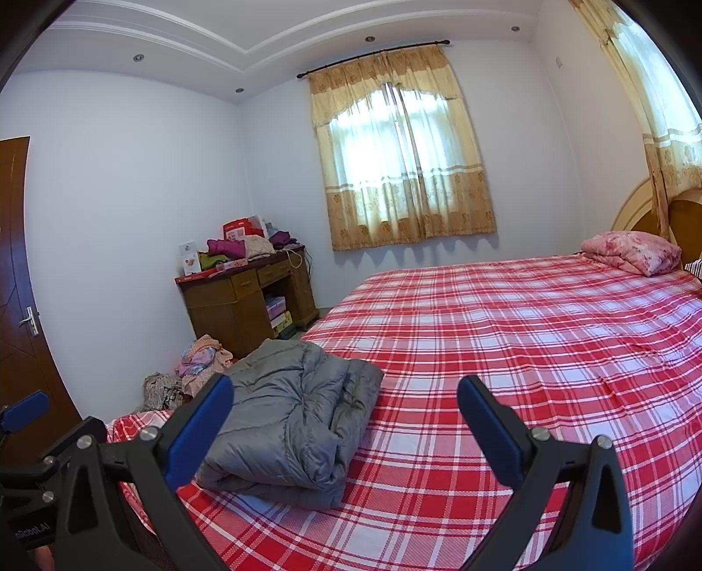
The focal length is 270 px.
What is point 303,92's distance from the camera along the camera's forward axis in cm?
219.7

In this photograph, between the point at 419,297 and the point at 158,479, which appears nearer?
the point at 158,479

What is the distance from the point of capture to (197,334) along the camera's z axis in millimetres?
1955

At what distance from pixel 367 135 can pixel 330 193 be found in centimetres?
68.2

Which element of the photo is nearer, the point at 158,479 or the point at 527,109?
the point at 158,479

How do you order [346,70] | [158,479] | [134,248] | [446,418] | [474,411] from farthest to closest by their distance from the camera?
[346,70], [134,248], [446,418], [474,411], [158,479]

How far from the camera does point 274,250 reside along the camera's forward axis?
237.7cm

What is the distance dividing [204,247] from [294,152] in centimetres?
135.9

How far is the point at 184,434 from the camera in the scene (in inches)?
2.67

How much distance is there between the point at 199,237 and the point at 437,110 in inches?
95.75

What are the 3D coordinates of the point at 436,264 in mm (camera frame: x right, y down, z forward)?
(868, -332, 2372)

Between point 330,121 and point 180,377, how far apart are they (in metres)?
2.590

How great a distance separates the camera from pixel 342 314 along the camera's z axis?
3.342 ft

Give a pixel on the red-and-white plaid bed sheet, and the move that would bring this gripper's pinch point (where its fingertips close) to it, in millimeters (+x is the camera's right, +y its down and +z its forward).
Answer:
[505,334], offset (413, 52, 462)

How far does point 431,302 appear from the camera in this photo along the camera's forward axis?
3.138 feet

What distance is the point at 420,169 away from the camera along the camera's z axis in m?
2.094

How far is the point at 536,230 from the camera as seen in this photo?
6.297 feet

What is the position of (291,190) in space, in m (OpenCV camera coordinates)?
(-0.535, -1.130, 2.578)
